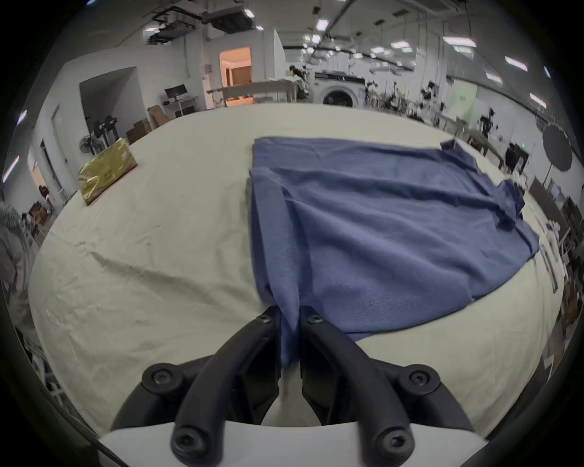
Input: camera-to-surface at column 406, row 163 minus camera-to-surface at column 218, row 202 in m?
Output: 0.07
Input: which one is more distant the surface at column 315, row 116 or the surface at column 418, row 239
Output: surface at column 315, row 116
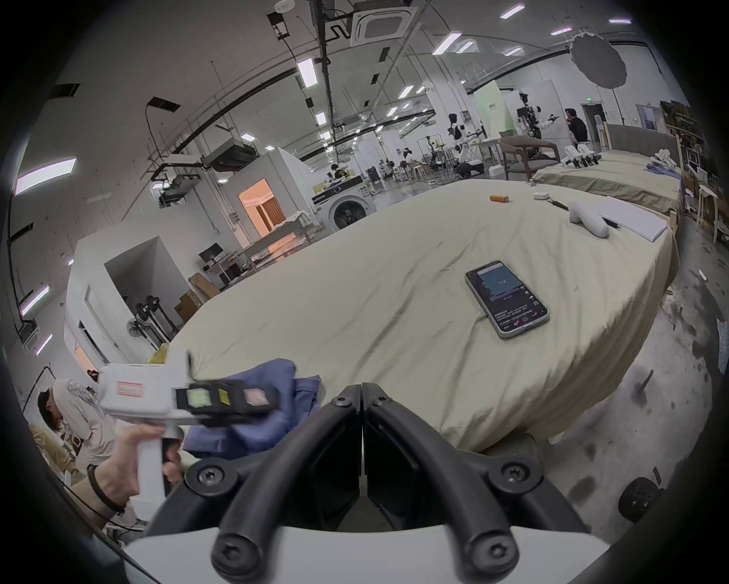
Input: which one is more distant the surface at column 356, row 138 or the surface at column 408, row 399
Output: surface at column 356, row 138
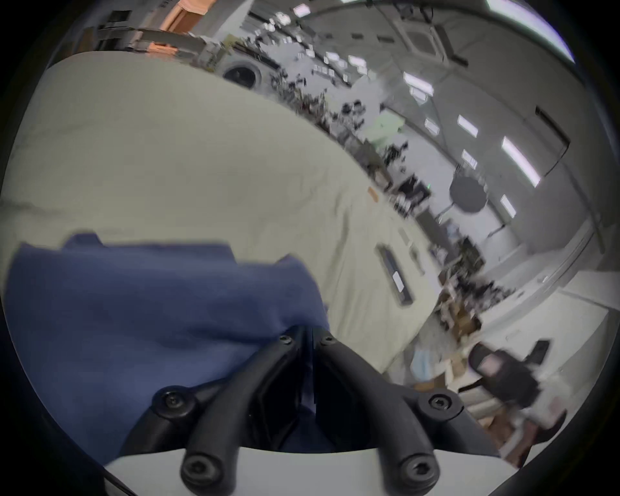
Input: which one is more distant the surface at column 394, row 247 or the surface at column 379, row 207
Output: surface at column 379, row 207
